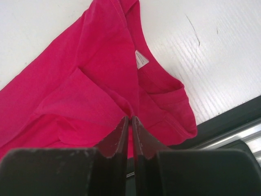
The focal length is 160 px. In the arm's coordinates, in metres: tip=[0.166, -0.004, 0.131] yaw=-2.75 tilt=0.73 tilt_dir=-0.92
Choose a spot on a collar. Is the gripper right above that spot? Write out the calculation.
Collar: pixel (153, 75)
Where the gripper would land: (145, 99)
Offset right in the picture: about 0.011 m
Offset up in the picture: about 0.037 m
Picture right, in the arm's axes = (cos(yaw), sin(yaw)) = (cos(-2.75), sin(-2.75)) = (-0.924, -0.382)
Picture up, in the arm's axes = (-sin(yaw), cos(yaw)) = (0.382, -0.924)
Move = offset right * picture right + offset up * picture up = 0.011 * (-0.924, -0.382) + 0.037 * (0.382, -0.924) = (0.004, -0.038) m
New position = tip + move = (0.166, -0.004) + (0.004, -0.038) = (0.170, -0.042) m
Distance to move = sqrt(0.004^2 + (-0.038)^2) = 0.038 m
Lined up (within 0.02 m)? 0.038 >= 0.02, so no
